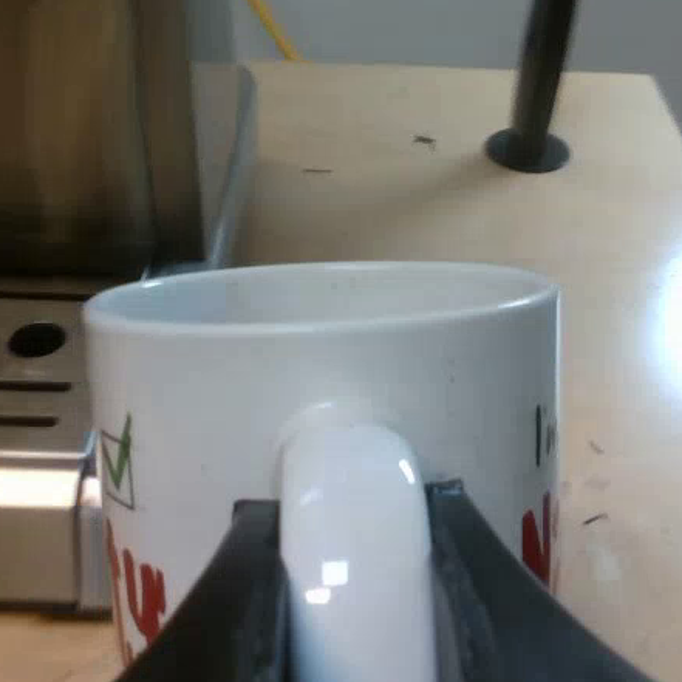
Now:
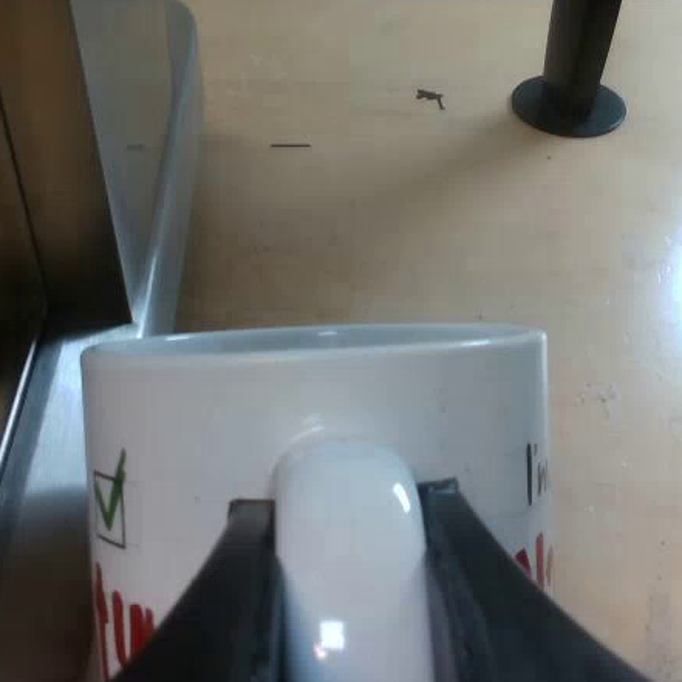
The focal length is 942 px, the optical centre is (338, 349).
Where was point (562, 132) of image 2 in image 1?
[519, 168]
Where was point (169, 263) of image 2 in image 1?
[230, 236]
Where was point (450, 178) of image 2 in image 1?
[434, 198]
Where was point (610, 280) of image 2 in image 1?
[541, 269]
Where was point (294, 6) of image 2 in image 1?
[327, 73]
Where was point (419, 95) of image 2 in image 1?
[417, 139]
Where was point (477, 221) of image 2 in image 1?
[450, 227]
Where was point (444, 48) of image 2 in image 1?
[439, 106]
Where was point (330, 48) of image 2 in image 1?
[352, 104]
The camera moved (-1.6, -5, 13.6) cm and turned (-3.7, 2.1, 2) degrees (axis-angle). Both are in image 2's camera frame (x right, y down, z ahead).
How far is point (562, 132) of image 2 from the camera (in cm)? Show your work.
Same point in image 1: (519, 168)
Lens distortion: small
Without the rotation = (519, 168) rotated by (3.7, -2.1, -2) degrees = (478, 100)
Parallax in x = 478 − 562 = -84 px
Pixels from centre = 478 − 338 = 140 px
Depth = (focal length × move right − pixels from centre × move ahead) ÷ parallax = (942 × (-1.6) − 140 × 13.6) ÷ (-84) = (-1507.2 − 1904) ÷ (-84) = -3411.2 ÷ (-84) = 40.6 cm
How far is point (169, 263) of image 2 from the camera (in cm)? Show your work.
Same point in image 1: (230, 236)
Lens distortion: small
Without the rotation = (230, 236) rotated by (3.7, -2.1, -2) degrees = (189, 178)
Parallax in y = 178 − 263 = -85 px
Pixels from centre = 178 − 349 = -171 px
Depth = (focal length × move down − pixels from centre × move ahead) ÷ parallax = (942 × (-5) − (-171) × 13.6) ÷ (-85) = (-4710 − (-2325.6)) ÷ (-85) = -2384.4 ÷ (-85) = 28.1 cm
